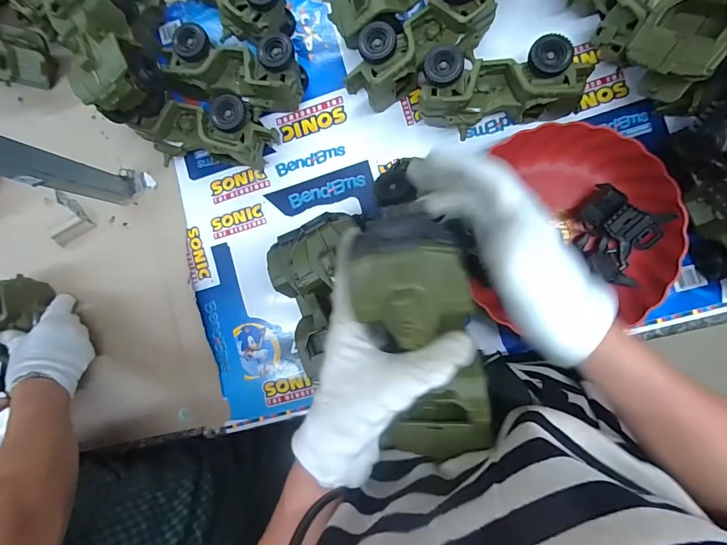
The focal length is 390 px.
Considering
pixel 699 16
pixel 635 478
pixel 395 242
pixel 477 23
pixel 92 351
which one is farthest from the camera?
pixel 92 351

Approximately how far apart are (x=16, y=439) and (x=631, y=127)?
2.445 ft

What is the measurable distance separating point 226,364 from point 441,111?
0.434 m

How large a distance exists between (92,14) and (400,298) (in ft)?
1.622

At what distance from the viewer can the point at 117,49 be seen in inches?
16.09

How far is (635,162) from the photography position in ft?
1.474

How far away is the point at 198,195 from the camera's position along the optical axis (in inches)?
21.50

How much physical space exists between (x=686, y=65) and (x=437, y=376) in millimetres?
369

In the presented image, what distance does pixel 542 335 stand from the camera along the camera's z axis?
0.245 metres

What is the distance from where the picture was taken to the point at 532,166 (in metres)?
0.494

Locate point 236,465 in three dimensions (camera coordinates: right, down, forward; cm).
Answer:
(-20.7, 31.4, 62.6)

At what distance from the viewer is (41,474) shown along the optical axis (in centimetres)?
33.3

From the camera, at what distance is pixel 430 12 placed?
44.7cm

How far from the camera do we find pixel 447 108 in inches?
17.69

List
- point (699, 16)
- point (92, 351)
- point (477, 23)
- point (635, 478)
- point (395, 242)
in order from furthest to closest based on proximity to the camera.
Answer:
point (92, 351) → point (477, 23) → point (699, 16) → point (635, 478) → point (395, 242)

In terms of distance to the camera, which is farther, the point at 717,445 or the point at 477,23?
the point at 477,23

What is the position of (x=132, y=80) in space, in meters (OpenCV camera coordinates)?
(-0.264, -0.219, 0.430)

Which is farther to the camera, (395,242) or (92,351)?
(92,351)

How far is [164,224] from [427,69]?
41.3 centimetres

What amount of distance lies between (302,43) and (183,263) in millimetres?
351

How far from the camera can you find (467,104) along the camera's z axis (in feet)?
1.465

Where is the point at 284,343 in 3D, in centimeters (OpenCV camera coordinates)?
(-11.0, 9.9, 53.4)

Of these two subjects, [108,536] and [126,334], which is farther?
[126,334]
